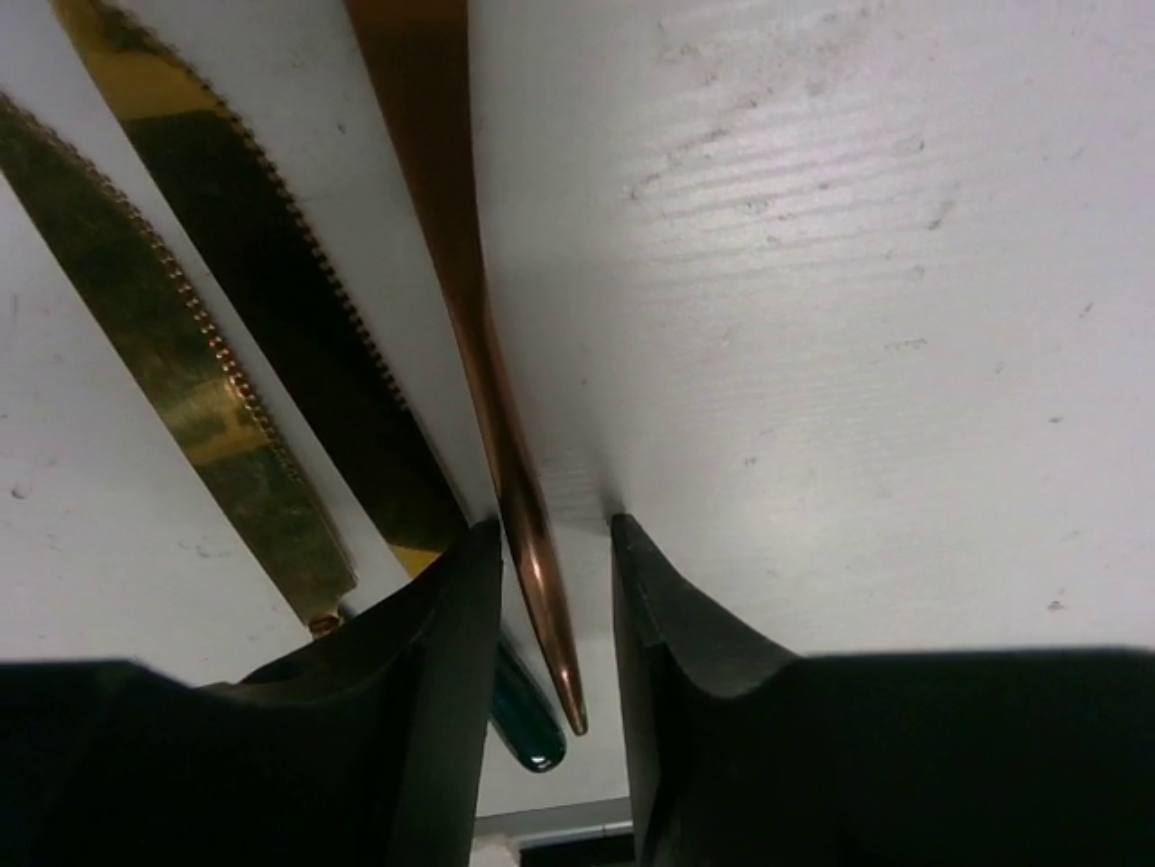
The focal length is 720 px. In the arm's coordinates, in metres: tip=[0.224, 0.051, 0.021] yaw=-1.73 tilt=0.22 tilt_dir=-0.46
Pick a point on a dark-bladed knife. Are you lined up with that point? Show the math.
Dark-bladed knife: pixel (273, 306)
Spot straight below the gripper: (555, 529)
Error right in the picture ~ -0.042 m
Error up in the picture ~ 0.055 m
Picture right, in the arm's axes = (cos(yaw), sin(yaw)) = (cos(-1.73), sin(-1.73)) = (-0.159, -0.987)
Picture up, in the arm's axes = (-sin(yaw), cos(yaw)) = (0.987, -0.159)
Move = error right * picture right + error up * picture up = -0.042 * (-0.159, -0.987) + 0.055 * (0.987, -0.159) = (0.061, 0.033) m
New position = tip + move = (0.224, 0.051) + (0.061, 0.033) = (0.285, 0.084) m
Distance to move = sqrt(0.061**2 + 0.033**2) = 0.069 m
Lined up (within 0.02 m)? 0.069 >= 0.02, so no
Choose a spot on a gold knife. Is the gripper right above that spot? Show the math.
Gold knife: pixel (143, 344)
Spot straight below the gripper: (555, 529)
Error right in the picture ~ -0.065 m
Error up in the picture ~ 0.049 m
Picture right, in the arm's axes = (cos(yaw), sin(yaw)) = (cos(-1.73), sin(-1.73)) = (-0.159, -0.987)
Picture up, in the arm's axes = (-sin(yaw), cos(yaw)) = (0.987, -0.159)
Move = error right * picture right + error up * picture up = -0.065 * (-0.159, -0.987) + 0.049 * (0.987, -0.159) = (0.059, 0.056) m
New position = tip + move = (0.224, 0.051) + (0.059, 0.056) = (0.283, 0.107) m
Distance to move = sqrt(0.059**2 + 0.056**2) = 0.081 m
Lined up (within 0.02 m)? 0.081 >= 0.02, so no
